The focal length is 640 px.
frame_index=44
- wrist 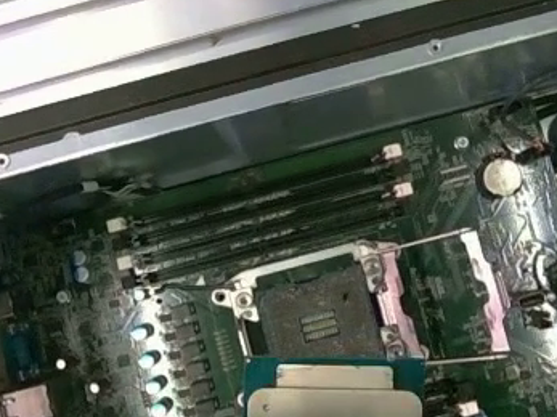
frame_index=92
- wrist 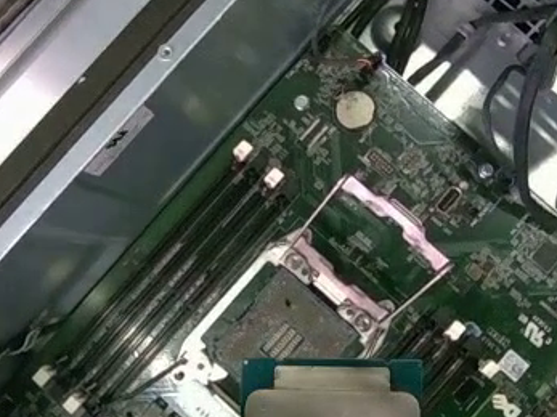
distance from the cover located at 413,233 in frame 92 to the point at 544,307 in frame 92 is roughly 76 millimeters
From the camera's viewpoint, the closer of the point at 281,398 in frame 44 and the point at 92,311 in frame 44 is the point at 281,398 in frame 44.
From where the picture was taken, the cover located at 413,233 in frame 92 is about 322 millimeters away.
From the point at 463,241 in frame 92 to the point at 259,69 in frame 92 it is 134 millimeters.
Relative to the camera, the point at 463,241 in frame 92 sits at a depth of 322 millimeters.
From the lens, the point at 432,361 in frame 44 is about 309 millimeters away.
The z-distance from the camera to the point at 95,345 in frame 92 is 322 millimeters.
